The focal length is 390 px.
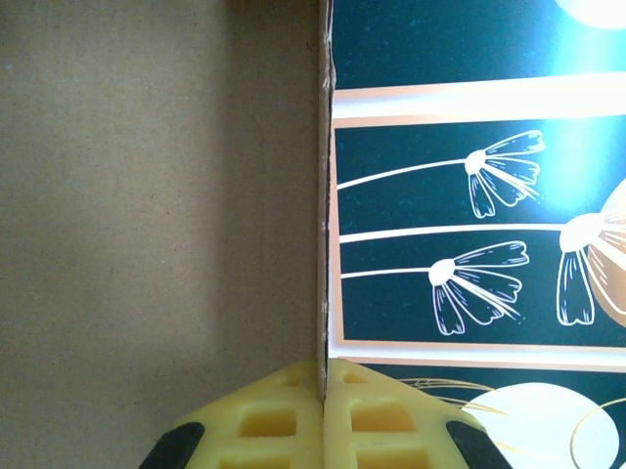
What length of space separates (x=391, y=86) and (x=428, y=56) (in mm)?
49

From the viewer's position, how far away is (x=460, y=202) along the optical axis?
18.75 inches

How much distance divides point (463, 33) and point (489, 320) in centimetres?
36.6

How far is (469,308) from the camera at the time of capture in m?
0.53

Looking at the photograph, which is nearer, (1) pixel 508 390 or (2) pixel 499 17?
(2) pixel 499 17

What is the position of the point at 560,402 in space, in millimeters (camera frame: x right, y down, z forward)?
(371, 244, 571)

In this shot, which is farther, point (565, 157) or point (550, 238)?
point (550, 238)

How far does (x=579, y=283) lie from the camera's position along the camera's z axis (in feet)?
1.63

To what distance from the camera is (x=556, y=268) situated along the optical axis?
0.49 metres

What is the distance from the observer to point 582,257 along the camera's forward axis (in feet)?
1.58

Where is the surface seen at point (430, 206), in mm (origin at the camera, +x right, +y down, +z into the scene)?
(148, -40, 483)

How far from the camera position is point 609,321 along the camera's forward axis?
510 mm

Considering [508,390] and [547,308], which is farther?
[508,390]

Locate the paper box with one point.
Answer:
(156, 195)

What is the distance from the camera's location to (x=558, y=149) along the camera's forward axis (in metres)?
0.44

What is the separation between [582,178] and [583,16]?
0.560 ft

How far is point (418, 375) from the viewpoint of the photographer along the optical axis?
1.925ft

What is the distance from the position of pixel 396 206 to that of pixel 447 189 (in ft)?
0.21
